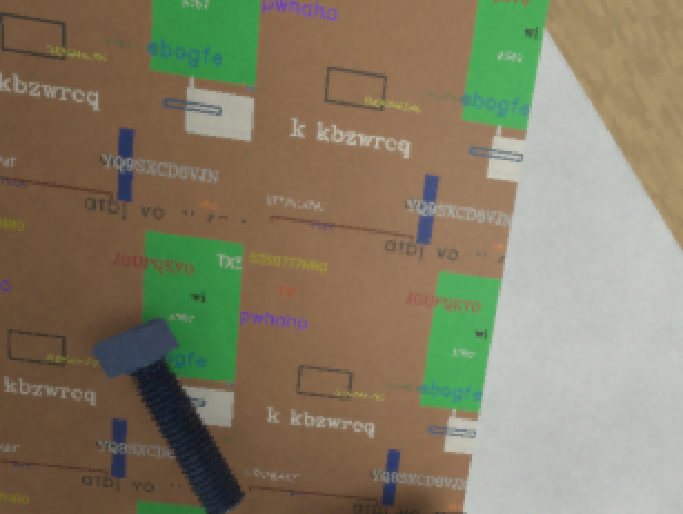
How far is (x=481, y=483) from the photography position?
0.533ft

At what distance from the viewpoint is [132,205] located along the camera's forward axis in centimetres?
13.4

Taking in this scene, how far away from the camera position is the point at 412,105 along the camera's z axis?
0.125 metres

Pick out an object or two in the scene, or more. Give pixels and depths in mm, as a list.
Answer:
- book (205, 194): 132 mm
- bolt (172, 410): 124 mm

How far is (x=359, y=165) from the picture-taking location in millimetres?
127

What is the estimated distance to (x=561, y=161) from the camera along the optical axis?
155 mm
